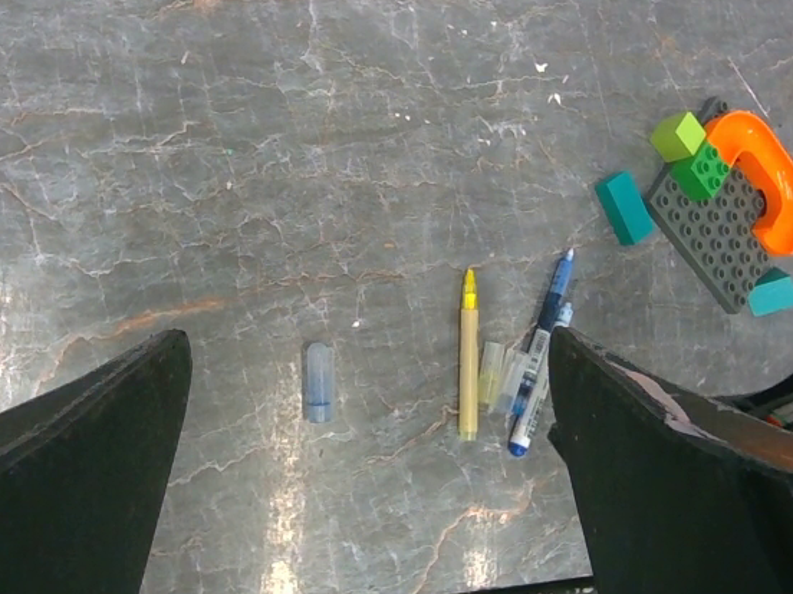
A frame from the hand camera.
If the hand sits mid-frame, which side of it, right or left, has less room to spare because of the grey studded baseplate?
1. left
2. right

2

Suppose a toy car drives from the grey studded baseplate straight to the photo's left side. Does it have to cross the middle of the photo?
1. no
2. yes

2

